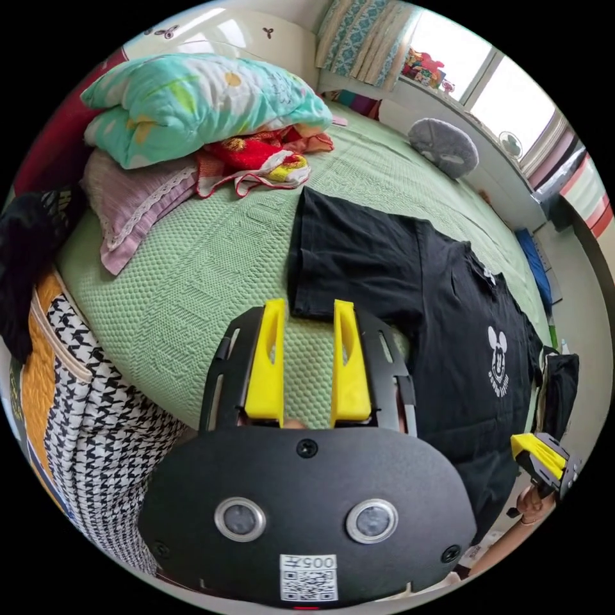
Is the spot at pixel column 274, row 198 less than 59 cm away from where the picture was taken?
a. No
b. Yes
b. Yes

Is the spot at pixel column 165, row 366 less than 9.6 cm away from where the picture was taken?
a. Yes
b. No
b. No

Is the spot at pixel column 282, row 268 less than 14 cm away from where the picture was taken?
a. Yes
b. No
b. No

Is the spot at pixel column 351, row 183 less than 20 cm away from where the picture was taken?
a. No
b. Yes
a. No

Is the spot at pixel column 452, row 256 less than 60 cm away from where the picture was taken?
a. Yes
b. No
a. Yes

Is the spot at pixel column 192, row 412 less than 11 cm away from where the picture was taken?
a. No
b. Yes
a. No

